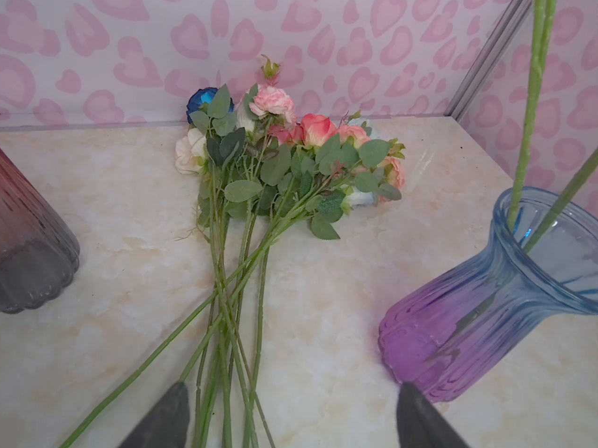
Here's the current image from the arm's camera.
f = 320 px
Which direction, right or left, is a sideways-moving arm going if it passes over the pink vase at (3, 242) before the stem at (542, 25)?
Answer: right
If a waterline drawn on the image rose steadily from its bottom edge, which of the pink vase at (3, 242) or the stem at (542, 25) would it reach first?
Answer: the pink vase
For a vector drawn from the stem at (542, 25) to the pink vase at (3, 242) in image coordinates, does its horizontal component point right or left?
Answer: left
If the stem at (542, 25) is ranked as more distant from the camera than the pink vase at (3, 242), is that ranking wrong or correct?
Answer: wrong
